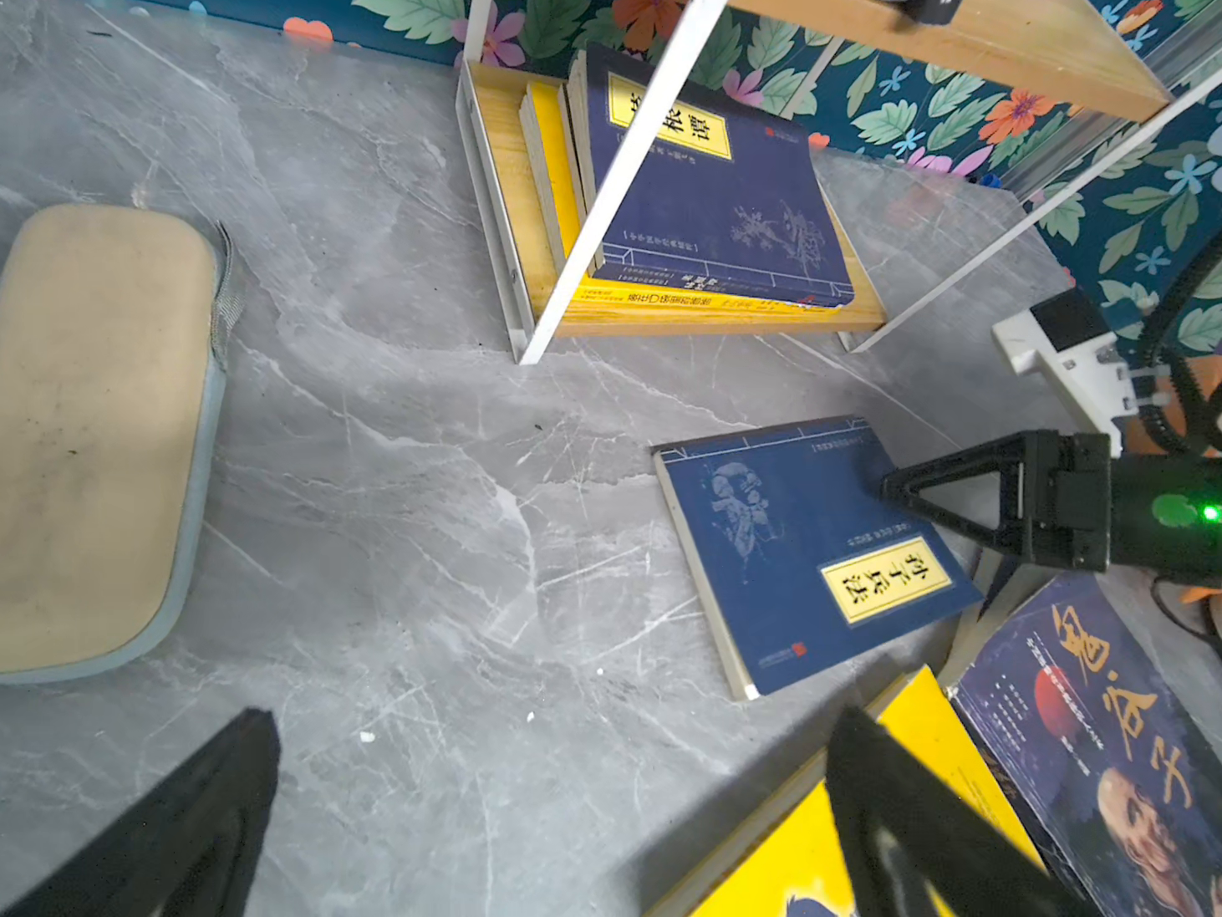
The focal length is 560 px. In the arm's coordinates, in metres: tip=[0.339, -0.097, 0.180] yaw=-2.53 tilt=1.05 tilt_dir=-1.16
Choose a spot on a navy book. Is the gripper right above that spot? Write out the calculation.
Navy book: at (825, 573)
Spot straight below the gripper: (412, 774)
Error right in the picture: about 0.224 m
Error up in the picture: about 0.093 m
Picture right, in the arm's axes = (cos(yaw), sin(yaw)) = (cos(-2.53), sin(-2.53)) = (-0.819, -0.574)
Picture up, in the arm's axes = (-sin(yaw), cos(yaw)) = (0.574, -0.819)
Move = error right * picture right + error up * picture up = 0.224 * (-0.819, -0.574) + 0.093 * (0.574, -0.819) = (-0.130, -0.205) m
New position = tip + move = (0.339, -0.097) + (-0.130, -0.205) = (0.209, -0.302) m
Length of the move = sqrt((-0.130)^2 + (-0.205)^2) = 0.243 m
Lined up (within 0.02 m)? 0.243 >= 0.02, so no
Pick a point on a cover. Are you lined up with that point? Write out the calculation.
Cover: at (1070, 705)
Spot straight below the gripper: (412, 774)
Error right in the picture: about 0.378 m
Error up in the picture: about 0.030 m
Picture right, in the arm's axes = (cos(yaw), sin(yaw)) = (cos(-2.53), sin(-2.53)) = (-0.819, -0.574)
Picture up, in the arm's axes = (-sin(yaw), cos(yaw)) = (0.574, -0.819)
Move = error right * picture right + error up * picture up = 0.378 * (-0.819, -0.574) + 0.030 * (0.574, -0.819) = (-0.292, -0.242) m
New position = tip + move = (0.339, -0.097) + (-0.292, -0.242) = (0.047, -0.339) m
Length of the move = sqrt((-0.292)^2 + (-0.242)^2) = 0.379 m
Lined up (within 0.02 m)? 0.379 >= 0.02, so no
